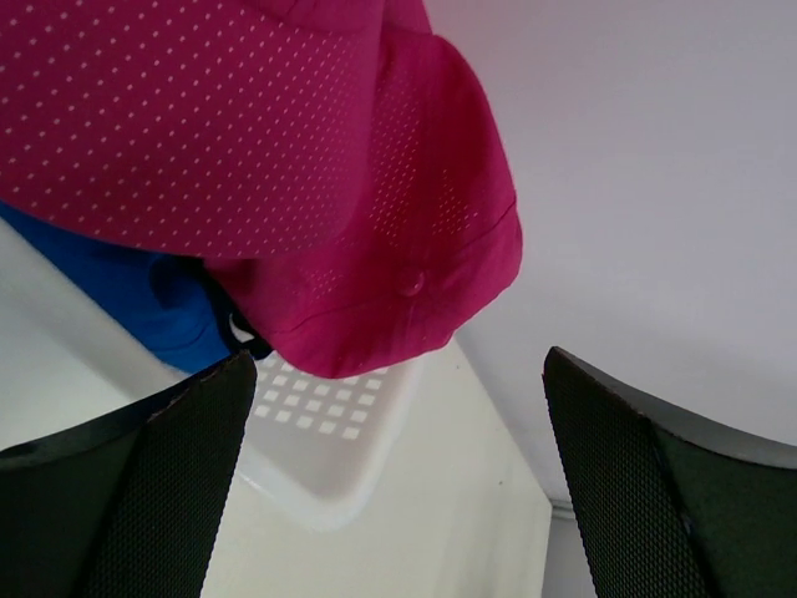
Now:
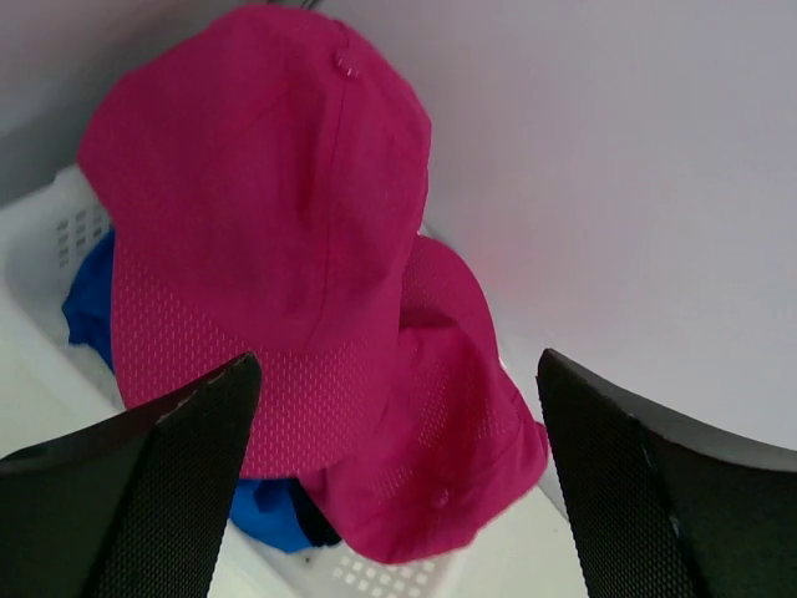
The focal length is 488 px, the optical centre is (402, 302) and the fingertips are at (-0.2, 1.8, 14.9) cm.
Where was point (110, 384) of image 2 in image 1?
out of view
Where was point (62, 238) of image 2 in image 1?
out of view
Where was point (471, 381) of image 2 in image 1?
[459, 122]
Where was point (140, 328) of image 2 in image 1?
out of view
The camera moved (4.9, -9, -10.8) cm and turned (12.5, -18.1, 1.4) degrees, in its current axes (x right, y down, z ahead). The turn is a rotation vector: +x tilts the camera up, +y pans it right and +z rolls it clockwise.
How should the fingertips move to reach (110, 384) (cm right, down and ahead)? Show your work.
Same point in image 1: out of view, so can't triangulate
Depth ≈ 29.8 cm
Right of the camera ≈ -18.1 cm
Down from the camera ≈ 5.0 cm
Offset = (right, down, depth) - fingertips = (-18.1, 5.0, 29.8) - (-0.2, 1.8, 14.9) = (-17.9, 3.2, 14.9) cm
Between the fingers? no
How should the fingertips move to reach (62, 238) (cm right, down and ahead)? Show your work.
Same point in image 1: out of view, so can't triangulate
Depth ≈ 24.4 cm
Right of the camera ≈ -17.2 cm
Down from the camera ≈ -3.3 cm
Offset = (right, down, depth) - fingertips = (-17.2, -3.3, 24.4) - (-0.2, 1.8, 14.9) = (-17.0, -5.1, 9.5) cm
Between the fingers? no
